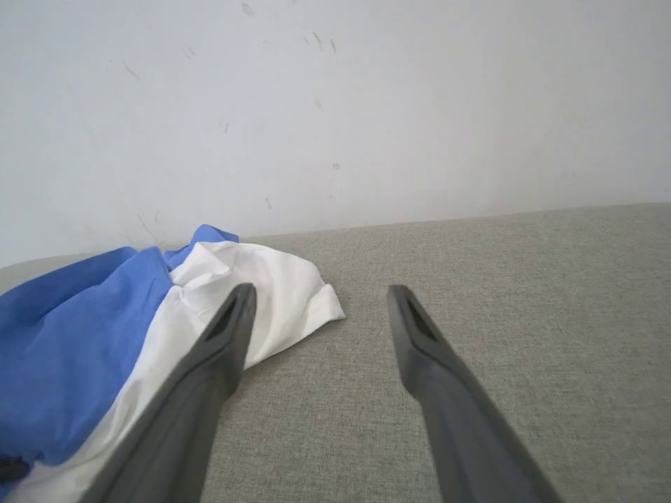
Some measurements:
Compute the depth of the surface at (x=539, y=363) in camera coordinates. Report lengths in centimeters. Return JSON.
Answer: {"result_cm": 20.4}
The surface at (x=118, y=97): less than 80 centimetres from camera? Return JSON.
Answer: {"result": true}
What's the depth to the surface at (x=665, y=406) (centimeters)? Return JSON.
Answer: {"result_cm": 17.2}
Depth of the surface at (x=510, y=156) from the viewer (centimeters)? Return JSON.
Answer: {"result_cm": 46.2}
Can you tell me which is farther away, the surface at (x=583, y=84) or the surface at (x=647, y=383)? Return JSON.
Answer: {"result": "surface at (x=583, y=84)"}
